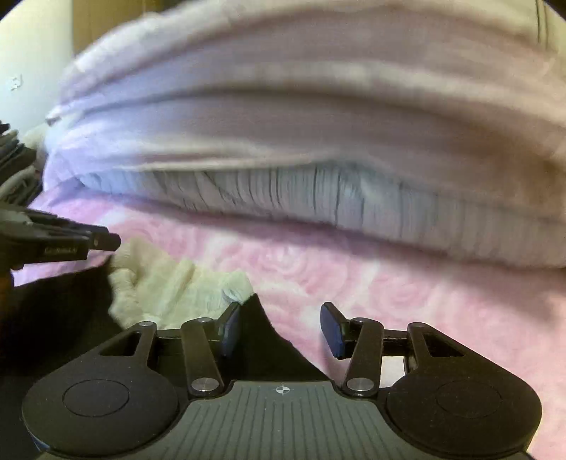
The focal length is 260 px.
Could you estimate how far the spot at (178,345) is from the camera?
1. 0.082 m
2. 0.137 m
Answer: 1
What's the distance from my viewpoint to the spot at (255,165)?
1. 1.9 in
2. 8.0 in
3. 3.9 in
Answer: 2
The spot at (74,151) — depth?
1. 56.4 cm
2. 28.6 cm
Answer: 2
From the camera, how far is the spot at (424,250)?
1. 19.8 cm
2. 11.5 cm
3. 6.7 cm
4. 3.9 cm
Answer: 1
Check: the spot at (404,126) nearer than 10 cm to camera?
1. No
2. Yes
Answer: 1
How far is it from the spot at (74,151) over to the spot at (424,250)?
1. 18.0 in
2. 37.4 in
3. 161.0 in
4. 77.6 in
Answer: 1
